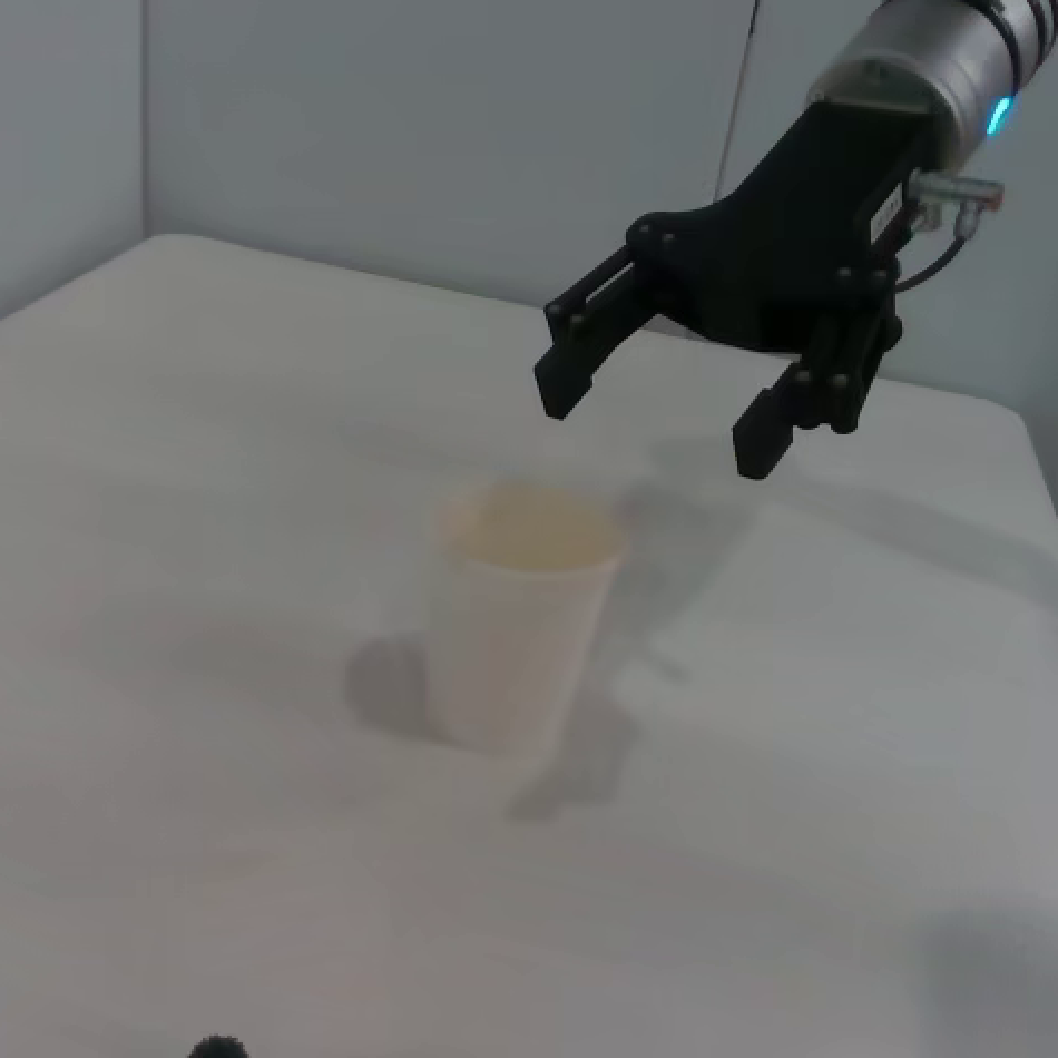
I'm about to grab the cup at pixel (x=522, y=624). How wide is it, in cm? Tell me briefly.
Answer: About 6.1 cm, judging by the image.
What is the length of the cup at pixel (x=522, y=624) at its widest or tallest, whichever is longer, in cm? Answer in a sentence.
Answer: It's about 10.1 cm long.
